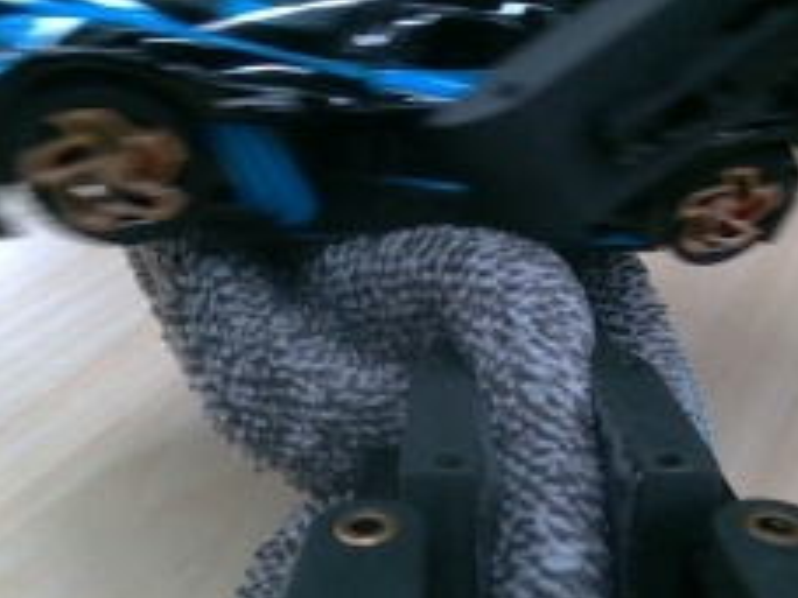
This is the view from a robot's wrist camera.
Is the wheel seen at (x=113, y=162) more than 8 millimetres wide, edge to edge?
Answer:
yes
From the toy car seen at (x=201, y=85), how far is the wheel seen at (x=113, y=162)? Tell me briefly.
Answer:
Around 14 millimetres.
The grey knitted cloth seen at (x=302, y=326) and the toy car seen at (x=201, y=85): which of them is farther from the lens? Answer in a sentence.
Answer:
The grey knitted cloth is the farther one.
